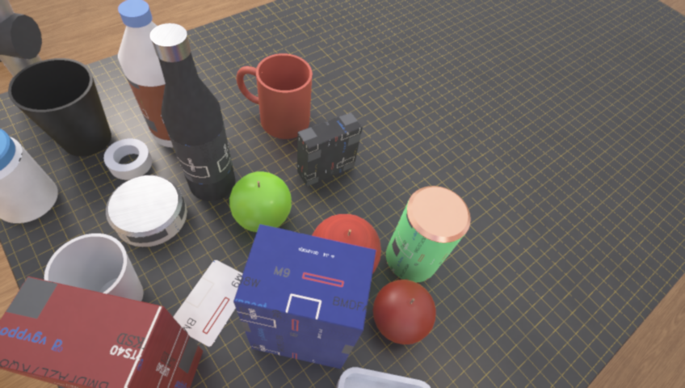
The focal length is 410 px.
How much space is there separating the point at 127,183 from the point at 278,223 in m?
0.19

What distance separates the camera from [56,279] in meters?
0.39

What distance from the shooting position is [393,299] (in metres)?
0.43

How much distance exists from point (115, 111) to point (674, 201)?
2.738ft

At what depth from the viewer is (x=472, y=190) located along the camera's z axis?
1.930 ft

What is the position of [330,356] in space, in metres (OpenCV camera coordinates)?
(-0.011, 0.157, 0.399)

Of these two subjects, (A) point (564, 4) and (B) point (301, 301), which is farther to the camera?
(A) point (564, 4)

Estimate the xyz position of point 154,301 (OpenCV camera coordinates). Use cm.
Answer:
(-21.0, 12.1, 46.2)

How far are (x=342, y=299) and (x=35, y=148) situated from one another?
49.5cm

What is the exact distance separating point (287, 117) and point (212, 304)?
0.26 m

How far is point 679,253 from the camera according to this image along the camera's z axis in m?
0.57

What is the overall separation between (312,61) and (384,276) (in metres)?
0.39

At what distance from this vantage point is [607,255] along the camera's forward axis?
55.5 cm

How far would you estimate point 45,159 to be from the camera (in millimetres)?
544

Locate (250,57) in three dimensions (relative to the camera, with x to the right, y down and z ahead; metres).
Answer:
(-0.154, -0.226, 0.686)

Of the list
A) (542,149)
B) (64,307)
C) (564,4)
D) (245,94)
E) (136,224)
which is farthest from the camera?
(564,4)

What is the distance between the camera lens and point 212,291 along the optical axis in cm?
47.4

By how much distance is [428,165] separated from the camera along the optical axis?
604mm

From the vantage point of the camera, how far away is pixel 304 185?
56.4 centimetres

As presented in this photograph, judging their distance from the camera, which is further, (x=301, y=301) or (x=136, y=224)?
(x=136, y=224)

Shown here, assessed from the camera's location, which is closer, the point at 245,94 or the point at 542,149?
the point at 245,94

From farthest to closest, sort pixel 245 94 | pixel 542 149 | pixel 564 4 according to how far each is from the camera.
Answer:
pixel 564 4 > pixel 542 149 > pixel 245 94

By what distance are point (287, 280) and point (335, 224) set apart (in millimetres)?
145
